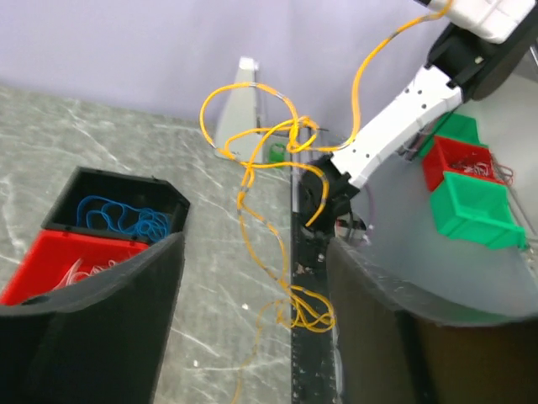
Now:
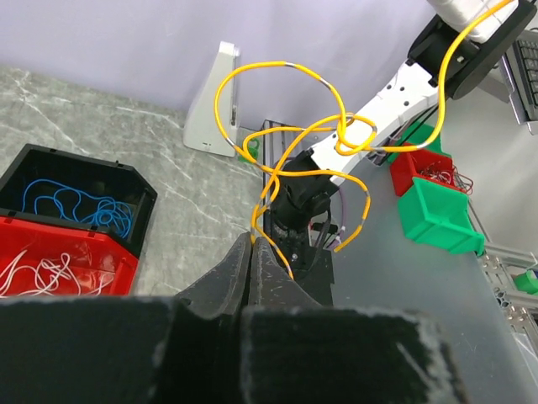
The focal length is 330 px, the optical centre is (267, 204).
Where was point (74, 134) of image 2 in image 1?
[117, 153]
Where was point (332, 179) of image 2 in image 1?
[351, 181]
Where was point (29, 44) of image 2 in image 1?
[78, 76]
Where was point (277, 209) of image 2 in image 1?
[303, 212]
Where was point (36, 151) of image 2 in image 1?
[85, 172]
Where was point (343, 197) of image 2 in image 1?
[371, 195]
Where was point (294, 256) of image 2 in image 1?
[320, 256]
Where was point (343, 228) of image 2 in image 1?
[371, 227]
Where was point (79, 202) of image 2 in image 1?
[123, 214]
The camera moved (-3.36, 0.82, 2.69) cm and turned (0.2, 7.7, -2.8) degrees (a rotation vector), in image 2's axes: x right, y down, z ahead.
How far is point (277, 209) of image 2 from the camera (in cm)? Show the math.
Same point in image 1: (303, 212)
Lens distortion: small
With the camera's turn undone = (303, 212) rotated by (-0.2, -7.7, 2.8) degrees = (258, 214)
Parallax in x = 258 - 277 = -19 px
Pixels from centre = 258 - 267 = -9 px
Depth = (focal length * move right - pixels from centre * move ahead) / parallax = (330 * (-3.36) - (-9) * 2.69) / (-19) = (-1108.8 - (-24.21)) / (-19) = -1084.59 / (-19) = 57.1 cm
